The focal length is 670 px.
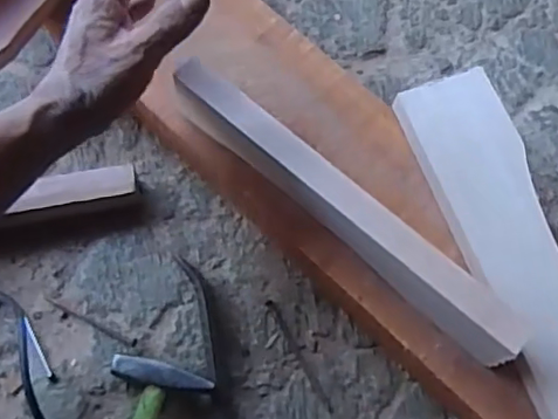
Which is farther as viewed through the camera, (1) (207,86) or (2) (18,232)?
(2) (18,232)

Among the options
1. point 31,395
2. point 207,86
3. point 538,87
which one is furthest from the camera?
point 538,87

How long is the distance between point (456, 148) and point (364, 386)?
21.6 cm

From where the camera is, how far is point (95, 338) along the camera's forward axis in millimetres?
590

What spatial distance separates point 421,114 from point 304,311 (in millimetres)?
200

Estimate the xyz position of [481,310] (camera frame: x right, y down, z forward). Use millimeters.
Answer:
(142, 70, 478)

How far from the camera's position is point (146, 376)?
0.55 metres

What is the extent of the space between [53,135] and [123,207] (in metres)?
0.20

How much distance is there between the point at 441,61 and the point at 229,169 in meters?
0.26

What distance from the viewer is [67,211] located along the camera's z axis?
2.051ft

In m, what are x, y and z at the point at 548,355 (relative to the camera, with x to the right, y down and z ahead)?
(0.203, 0.109, 0.516)

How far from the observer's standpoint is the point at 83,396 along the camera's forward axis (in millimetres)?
573

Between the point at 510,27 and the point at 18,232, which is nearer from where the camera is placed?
the point at 18,232

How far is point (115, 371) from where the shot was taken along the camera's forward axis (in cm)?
56.3

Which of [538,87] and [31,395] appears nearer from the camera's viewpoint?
[31,395]

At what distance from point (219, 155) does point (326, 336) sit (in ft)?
0.60

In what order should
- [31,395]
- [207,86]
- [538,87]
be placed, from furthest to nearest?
[538,87] → [31,395] → [207,86]

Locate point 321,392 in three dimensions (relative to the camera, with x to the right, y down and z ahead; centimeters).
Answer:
(3.5, 15.3, 57.6)

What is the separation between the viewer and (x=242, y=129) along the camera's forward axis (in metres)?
0.51

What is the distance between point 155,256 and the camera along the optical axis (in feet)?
2.02

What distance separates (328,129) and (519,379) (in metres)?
0.25

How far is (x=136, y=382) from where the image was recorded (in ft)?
1.89

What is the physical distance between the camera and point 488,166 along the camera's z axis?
1.816 ft
